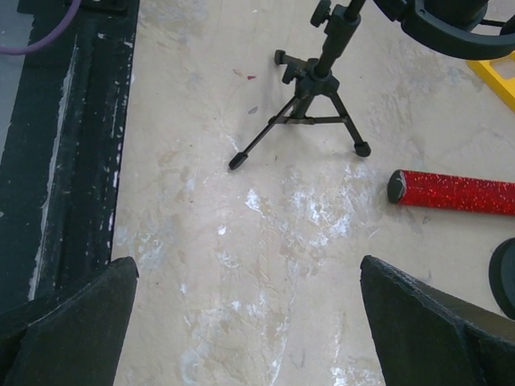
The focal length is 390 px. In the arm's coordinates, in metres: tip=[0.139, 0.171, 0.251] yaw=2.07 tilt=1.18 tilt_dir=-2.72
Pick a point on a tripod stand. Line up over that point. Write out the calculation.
Tripod stand: pixel (311, 71)
Spot straight below the gripper: (203, 335)
Offset right in the image ~ 0.084 m
Offset up in the image ~ 0.230 m
Image right, in the arm's axes = (cos(yaw), sin(yaw)) = (cos(2.07), sin(2.07)) = (-0.479, 0.878)
Image up, in the arm's axes = (-sin(yaw), cos(yaw)) = (-0.878, -0.479)
Move = offset right * image right + offset up * image up = 0.084 * (-0.479, 0.878) + 0.230 * (-0.878, -0.479) = (-0.242, -0.036) m
Goal = tip + move = (0.139, 0.171) + (-0.242, -0.036) = (-0.103, 0.135) m
Distance to move = sqrt((-0.242)**2 + (-0.036)**2) = 0.245 m
Already lined up (within 0.02 m)? 0.245 >= 0.02, so no
